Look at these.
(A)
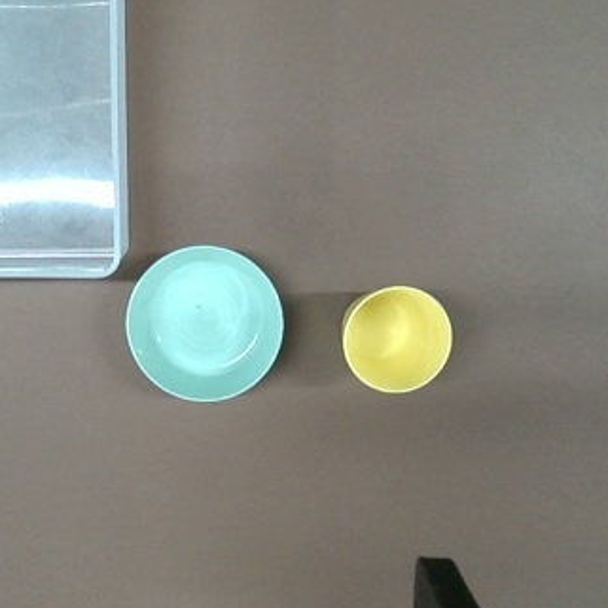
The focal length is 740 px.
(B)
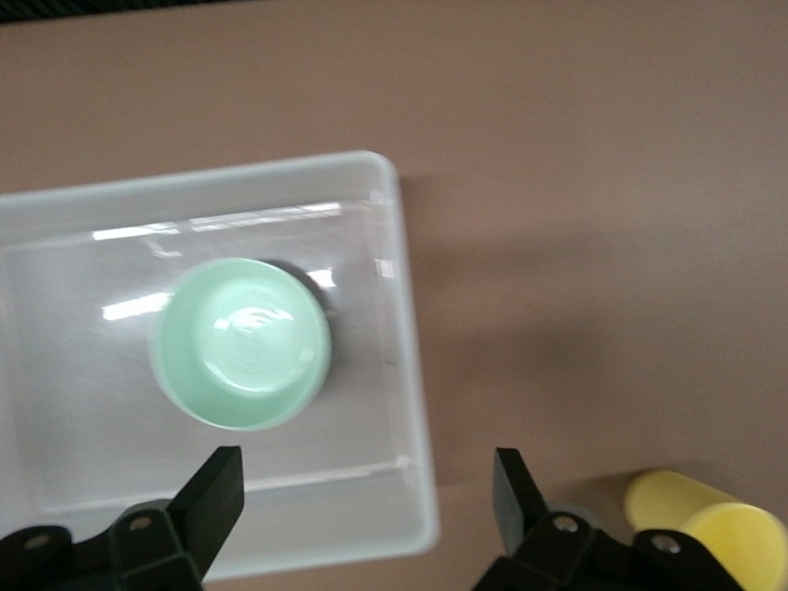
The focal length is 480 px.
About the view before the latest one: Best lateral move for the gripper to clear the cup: left.
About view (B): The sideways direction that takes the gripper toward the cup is left.
